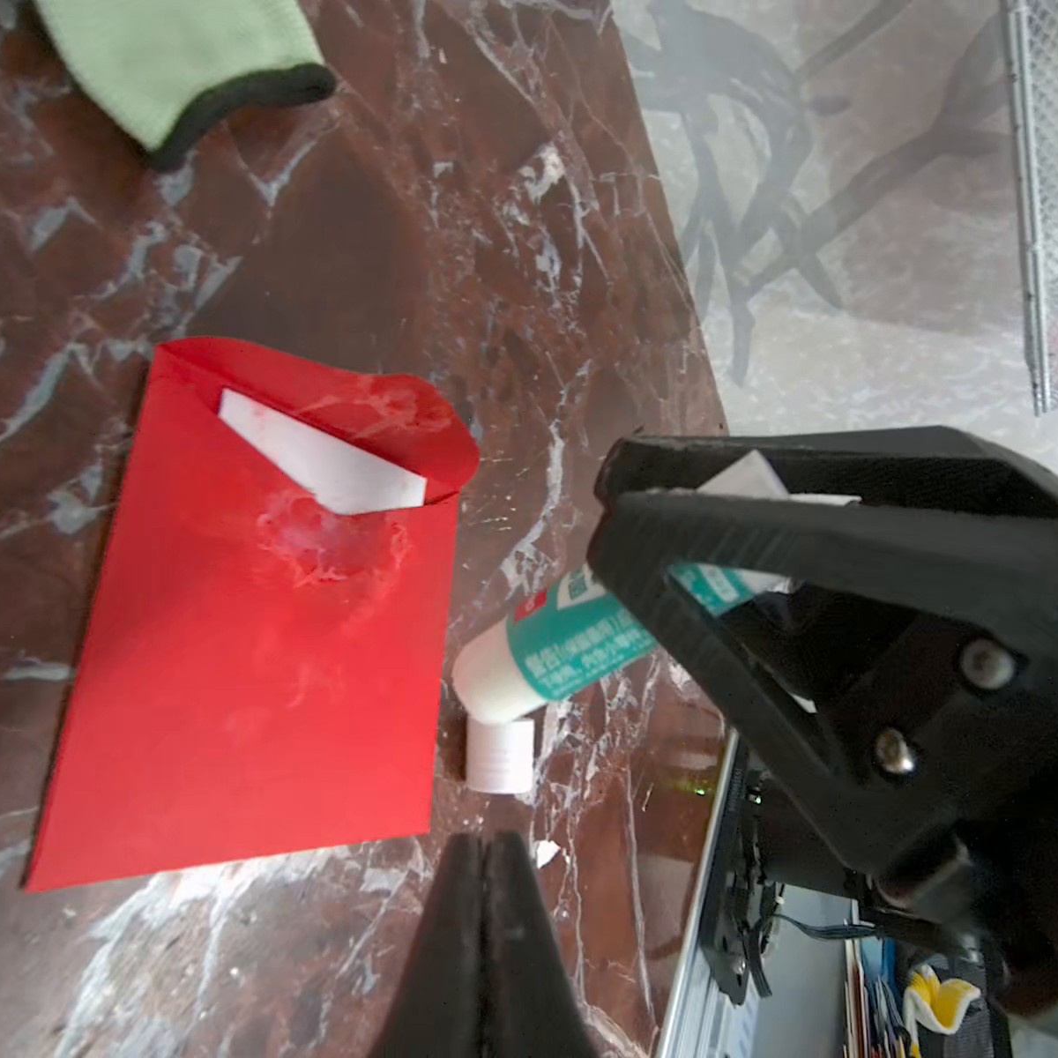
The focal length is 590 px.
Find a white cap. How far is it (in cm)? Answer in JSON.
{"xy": [499, 743], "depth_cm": 20.3}
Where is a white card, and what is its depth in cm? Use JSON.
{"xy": [358, 482], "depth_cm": 18.5}
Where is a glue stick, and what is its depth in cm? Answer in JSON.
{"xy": [569, 637], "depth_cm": 12.9}
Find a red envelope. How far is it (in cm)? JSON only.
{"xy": [252, 711], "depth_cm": 15.1}
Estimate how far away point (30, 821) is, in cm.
11.6
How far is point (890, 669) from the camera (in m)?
0.110
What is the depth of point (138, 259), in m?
0.144
